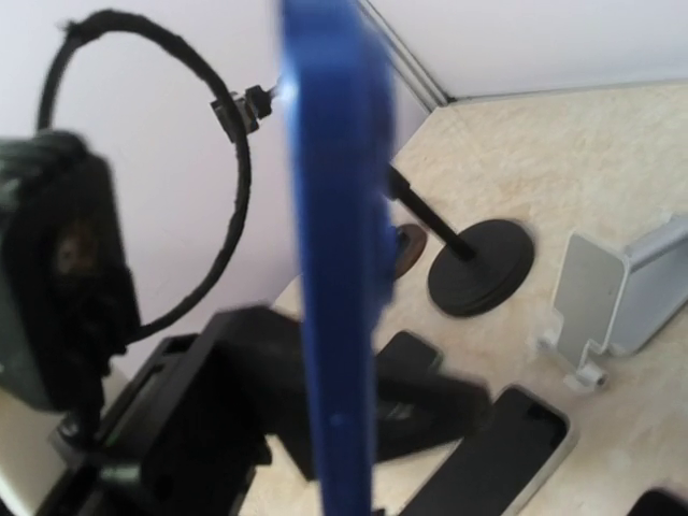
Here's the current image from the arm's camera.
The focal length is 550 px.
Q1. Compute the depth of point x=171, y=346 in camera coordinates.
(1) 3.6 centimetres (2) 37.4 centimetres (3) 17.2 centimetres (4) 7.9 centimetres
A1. 3

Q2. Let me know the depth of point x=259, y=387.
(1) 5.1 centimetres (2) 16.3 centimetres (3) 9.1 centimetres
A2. 2

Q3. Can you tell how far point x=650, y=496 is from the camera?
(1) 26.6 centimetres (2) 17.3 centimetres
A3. 1

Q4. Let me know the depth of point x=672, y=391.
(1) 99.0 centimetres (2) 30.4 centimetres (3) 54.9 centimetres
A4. 2

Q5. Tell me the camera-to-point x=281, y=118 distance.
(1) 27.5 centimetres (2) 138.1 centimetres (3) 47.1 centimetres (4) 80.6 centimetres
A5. 4

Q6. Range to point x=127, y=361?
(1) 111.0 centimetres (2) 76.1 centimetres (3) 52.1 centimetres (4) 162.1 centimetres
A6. 2

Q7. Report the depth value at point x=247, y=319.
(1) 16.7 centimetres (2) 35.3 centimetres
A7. 1

